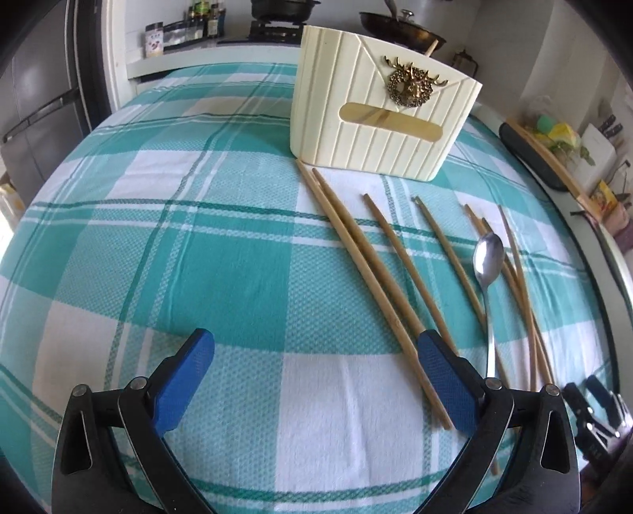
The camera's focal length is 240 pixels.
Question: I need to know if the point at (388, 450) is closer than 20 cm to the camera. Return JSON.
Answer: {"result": true}

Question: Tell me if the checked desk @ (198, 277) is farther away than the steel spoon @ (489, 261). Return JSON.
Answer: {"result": false}

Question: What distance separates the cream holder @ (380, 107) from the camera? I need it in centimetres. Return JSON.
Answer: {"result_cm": 16.1}

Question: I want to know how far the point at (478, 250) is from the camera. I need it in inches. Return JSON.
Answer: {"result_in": 6.4}

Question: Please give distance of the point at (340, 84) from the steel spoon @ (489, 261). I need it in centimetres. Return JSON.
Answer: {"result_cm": 18.0}

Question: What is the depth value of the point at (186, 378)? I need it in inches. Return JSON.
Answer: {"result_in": 3.1}

